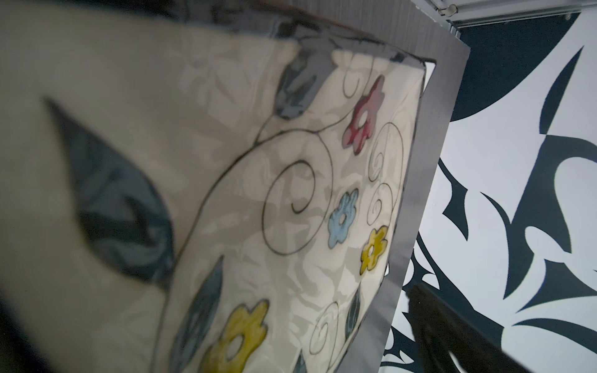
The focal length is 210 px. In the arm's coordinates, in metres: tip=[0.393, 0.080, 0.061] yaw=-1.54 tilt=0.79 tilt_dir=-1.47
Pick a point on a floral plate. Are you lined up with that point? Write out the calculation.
Floral plate: pixel (291, 193)
Going straight down, the gripper lands at: (276, 273)
Gap right in the image ≈ 0.012 m
Gap up in the image ≈ 0.038 m
Image right, in the arm's axes = (cos(yaw), sin(yaw)) = (cos(-1.54), sin(-1.54)) = (0.031, -1.000)
Image up, in the arm's axes = (-sin(yaw), cos(yaw)) = (1.000, 0.031)
Move = gap right × image right + gap up × image up = 0.012 × (0.031, -1.000) + 0.038 × (1.000, 0.031) = (0.038, -0.011) m
New position = tip + move = (0.393, 0.080) + (0.038, -0.011) = (0.431, 0.069) m
Distance to move = √(0.038² + (-0.011)²) = 0.040 m
Lined up (within 0.02 m)? 0.040 ≥ 0.02, so no
